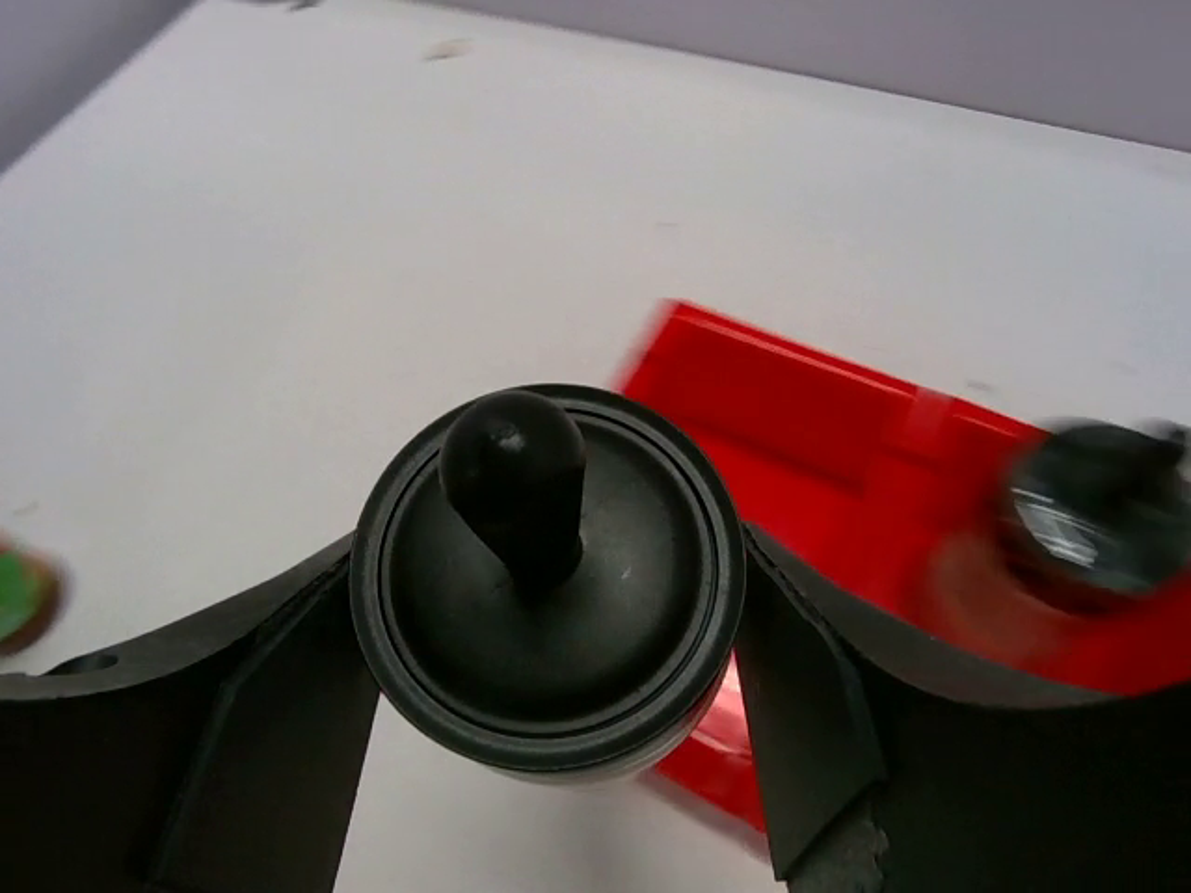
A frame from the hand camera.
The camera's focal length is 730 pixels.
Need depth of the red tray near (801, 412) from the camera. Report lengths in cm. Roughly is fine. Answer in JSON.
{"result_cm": 33}

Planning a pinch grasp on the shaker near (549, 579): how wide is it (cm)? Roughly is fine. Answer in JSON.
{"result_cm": 6}

